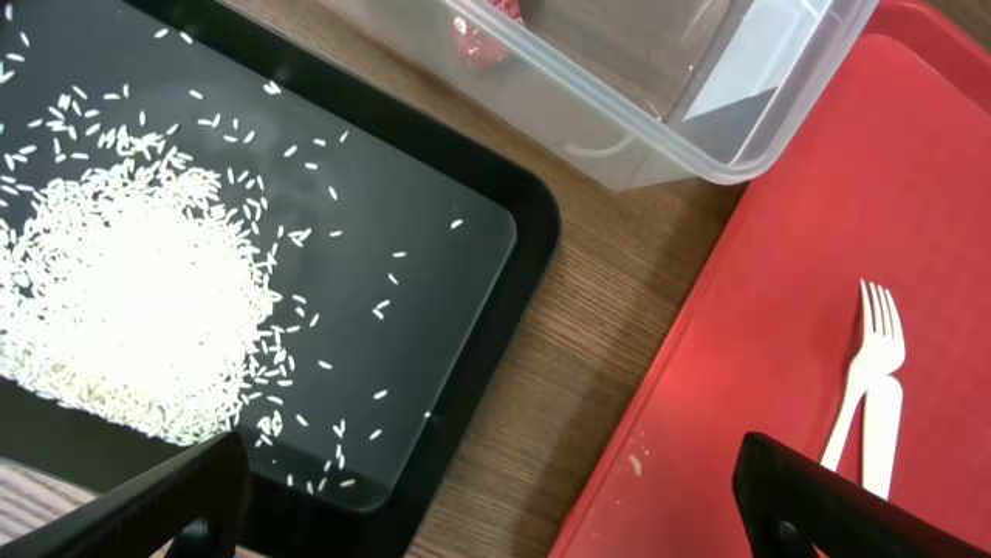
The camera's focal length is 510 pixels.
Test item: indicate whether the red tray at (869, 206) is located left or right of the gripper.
right
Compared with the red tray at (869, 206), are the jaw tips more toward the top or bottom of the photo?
bottom
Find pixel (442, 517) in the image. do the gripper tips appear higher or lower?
higher
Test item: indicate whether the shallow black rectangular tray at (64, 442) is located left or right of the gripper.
left
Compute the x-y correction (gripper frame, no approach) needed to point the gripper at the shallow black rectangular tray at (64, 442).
0.174 m left; 0.075 m down
